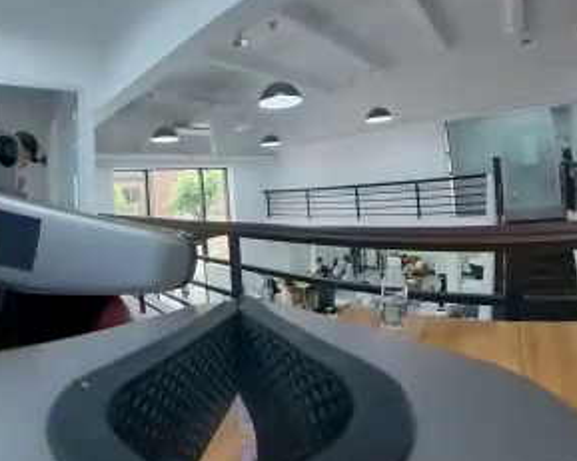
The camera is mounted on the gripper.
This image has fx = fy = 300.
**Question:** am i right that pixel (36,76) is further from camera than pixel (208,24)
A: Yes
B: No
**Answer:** A

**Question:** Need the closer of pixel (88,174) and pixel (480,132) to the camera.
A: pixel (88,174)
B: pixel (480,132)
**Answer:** A

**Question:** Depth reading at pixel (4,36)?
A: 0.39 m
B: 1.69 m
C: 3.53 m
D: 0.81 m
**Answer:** B

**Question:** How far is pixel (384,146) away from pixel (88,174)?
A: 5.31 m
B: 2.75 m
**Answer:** A

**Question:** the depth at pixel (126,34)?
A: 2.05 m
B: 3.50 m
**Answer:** A

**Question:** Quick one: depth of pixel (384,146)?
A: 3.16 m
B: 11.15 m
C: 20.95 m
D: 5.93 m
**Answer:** D

